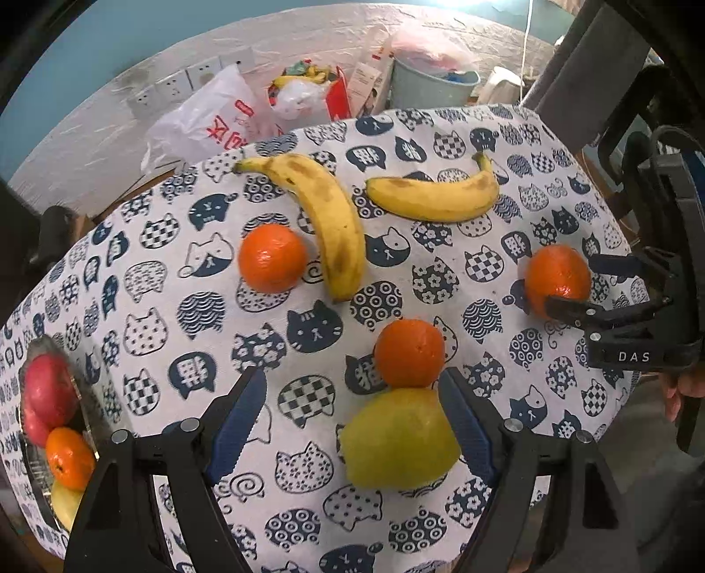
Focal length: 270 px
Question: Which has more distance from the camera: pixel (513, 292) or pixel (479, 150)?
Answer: pixel (479, 150)

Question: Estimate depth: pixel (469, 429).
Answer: 8.0 cm

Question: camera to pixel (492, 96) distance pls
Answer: 63.3 cm

